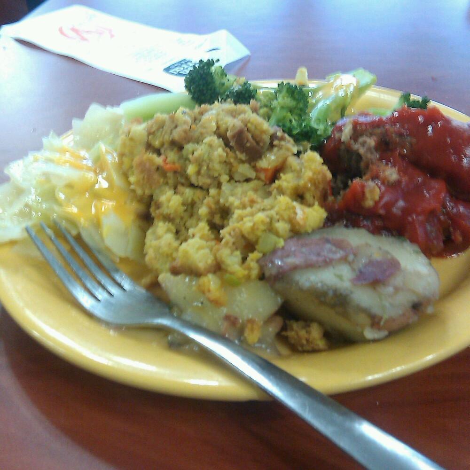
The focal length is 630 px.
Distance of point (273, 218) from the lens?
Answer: 29.2 centimeters
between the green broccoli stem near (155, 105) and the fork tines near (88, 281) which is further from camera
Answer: the green broccoli stem
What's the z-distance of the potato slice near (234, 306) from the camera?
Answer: 28.1 centimeters
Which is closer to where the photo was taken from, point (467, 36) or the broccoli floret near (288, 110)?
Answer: the broccoli floret near (288, 110)
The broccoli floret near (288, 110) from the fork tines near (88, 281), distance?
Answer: 14.9 centimeters
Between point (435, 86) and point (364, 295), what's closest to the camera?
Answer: point (364, 295)
